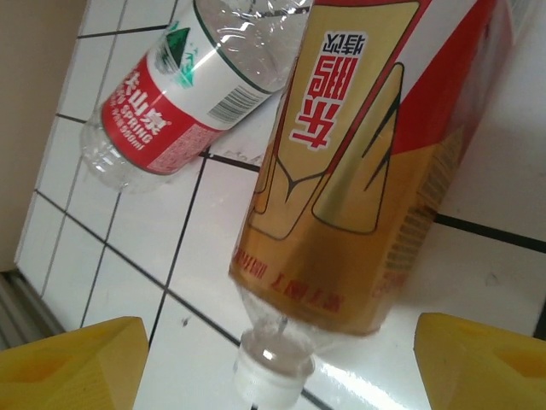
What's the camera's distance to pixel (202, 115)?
Pixel (202, 115) is at a depth of 18.0 centimeters.

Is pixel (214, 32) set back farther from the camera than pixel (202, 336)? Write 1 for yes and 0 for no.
0

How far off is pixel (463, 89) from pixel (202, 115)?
Taking depth into account, pixel (202, 115) and pixel (463, 89) are 12.4 centimeters apart.

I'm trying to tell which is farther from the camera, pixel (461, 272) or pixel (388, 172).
Between pixel (388, 172) and pixel (461, 272), the one that lies farther from the camera is pixel (461, 272).

